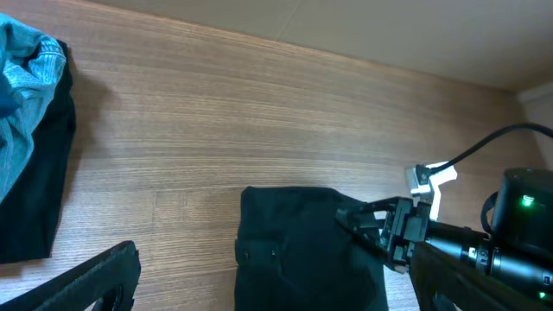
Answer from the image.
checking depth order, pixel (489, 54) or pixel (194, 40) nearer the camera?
pixel (194, 40)
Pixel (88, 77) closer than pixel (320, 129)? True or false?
true
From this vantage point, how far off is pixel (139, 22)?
about 16.7 in
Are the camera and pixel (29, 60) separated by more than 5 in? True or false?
true
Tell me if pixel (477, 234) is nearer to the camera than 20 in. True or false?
true
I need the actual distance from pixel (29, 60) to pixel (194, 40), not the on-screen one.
about 9.0 in
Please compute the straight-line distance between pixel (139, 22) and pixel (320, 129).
about 13.1 in
